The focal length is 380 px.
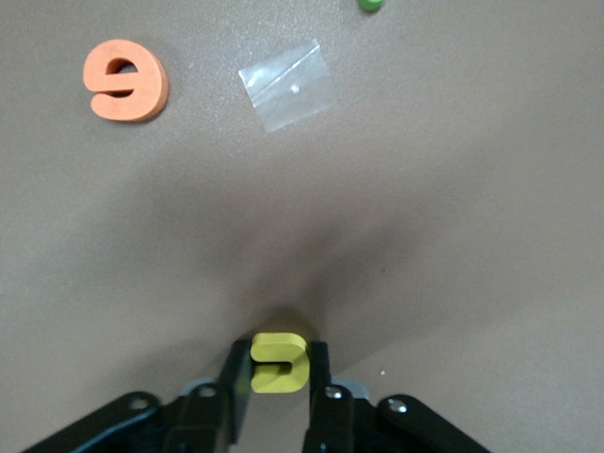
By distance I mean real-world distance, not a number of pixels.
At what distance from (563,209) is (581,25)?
6.8cm

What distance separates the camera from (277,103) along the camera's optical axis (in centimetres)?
13.7

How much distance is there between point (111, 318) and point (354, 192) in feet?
0.357

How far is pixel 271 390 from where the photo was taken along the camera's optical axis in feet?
0.498

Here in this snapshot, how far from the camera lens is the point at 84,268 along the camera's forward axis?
0.479ft

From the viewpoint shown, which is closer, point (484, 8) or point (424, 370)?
point (484, 8)

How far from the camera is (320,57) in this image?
0.439 feet

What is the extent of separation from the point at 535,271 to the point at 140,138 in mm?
166

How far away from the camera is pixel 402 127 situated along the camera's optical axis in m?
0.140

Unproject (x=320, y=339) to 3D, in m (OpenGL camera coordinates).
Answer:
(0.008, -0.047, -0.157)

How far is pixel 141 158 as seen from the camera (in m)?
0.138

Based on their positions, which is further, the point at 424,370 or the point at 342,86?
the point at 424,370

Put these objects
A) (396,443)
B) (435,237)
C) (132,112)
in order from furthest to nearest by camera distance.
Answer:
(435,237) → (132,112) → (396,443)

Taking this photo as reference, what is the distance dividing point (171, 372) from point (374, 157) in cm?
12.1

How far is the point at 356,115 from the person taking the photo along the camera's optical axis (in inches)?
5.45

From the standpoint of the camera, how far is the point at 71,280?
0.481 feet

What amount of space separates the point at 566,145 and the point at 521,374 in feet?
0.329

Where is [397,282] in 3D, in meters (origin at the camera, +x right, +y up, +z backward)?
(0.039, -0.023, -0.153)

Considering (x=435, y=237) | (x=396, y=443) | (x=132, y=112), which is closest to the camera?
(x=396, y=443)

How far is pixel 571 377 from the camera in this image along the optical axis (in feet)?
0.543

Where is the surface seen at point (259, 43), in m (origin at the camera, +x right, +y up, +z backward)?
(-0.015, 0.065, -0.132)

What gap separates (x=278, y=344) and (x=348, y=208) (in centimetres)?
6.1
